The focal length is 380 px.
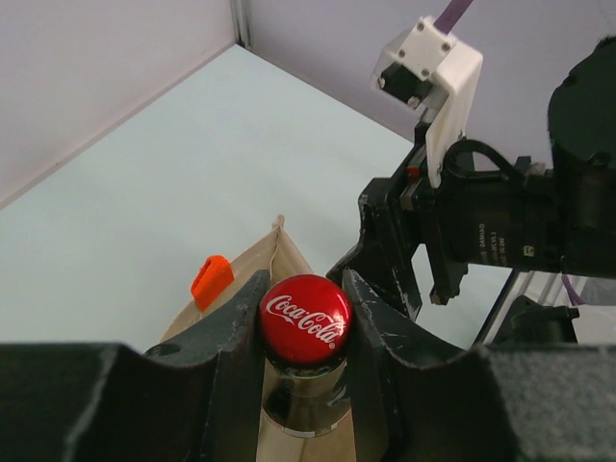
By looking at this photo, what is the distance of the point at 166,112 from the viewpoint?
2.386 feet

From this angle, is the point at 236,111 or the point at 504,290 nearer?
the point at 504,290

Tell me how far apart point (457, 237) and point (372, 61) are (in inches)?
23.00

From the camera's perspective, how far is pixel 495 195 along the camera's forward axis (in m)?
0.197

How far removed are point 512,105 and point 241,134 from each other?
468 millimetres

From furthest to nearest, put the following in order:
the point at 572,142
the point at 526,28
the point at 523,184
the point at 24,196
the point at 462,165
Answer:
the point at 24,196 → the point at 526,28 → the point at 462,165 → the point at 523,184 → the point at 572,142

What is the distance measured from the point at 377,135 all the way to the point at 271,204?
9.91 inches

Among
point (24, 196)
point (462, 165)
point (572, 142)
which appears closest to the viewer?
point (572, 142)

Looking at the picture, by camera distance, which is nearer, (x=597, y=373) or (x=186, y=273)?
(x=597, y=373)

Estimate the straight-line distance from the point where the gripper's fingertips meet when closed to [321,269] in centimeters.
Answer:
42.6

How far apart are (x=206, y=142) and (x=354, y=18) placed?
1.136 ft

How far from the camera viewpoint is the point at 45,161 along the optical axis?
641mm

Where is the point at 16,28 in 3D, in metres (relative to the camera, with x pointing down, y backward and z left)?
(-0.279, -0.507, 0.400)

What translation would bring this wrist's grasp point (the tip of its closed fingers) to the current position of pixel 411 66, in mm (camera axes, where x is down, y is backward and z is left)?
(-98, -29, -50)

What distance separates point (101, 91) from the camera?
655 mm

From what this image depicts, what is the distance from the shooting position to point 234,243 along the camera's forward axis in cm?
59.1

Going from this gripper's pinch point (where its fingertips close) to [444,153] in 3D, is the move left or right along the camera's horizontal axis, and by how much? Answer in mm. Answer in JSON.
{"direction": "right", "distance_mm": 75}

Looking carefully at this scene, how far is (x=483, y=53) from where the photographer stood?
1.873ft

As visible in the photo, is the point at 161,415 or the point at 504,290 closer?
the point at 161,415

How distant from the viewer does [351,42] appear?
701 millimetres

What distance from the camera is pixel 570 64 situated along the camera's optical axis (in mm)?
511

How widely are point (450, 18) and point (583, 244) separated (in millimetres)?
138

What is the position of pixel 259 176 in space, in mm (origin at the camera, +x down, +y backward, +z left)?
(-100, -657, 91)

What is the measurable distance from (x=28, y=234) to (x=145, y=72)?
1.163 ft

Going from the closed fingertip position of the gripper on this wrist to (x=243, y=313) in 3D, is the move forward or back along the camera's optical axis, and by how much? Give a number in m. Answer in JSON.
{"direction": "back", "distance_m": 0.052}

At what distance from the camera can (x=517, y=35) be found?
0.526 m

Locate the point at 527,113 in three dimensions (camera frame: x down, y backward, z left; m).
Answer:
(-0.193, -0.593, -0.344)
